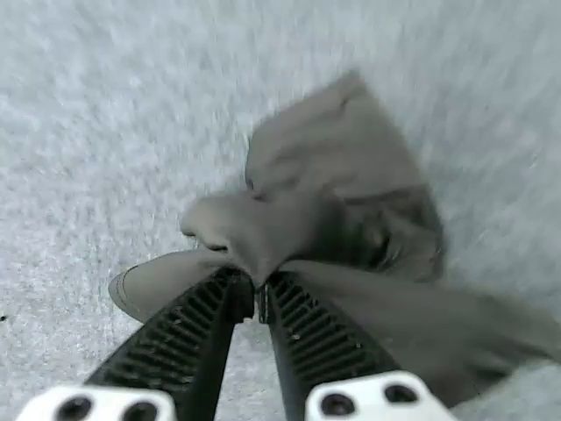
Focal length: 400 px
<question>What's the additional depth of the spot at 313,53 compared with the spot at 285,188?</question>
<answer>0.049 meters</answer>
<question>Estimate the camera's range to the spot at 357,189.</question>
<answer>0.248 meters</answer>
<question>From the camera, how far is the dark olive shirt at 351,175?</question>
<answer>0.250 meters</answer>
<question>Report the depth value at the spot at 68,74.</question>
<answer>0.306 meters</answer>
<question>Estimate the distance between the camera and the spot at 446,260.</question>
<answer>0.289 meters</answer>
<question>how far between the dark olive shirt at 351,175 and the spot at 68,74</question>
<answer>0.227 meters</answer>
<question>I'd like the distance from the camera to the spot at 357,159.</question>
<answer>0.252 meters</answer>
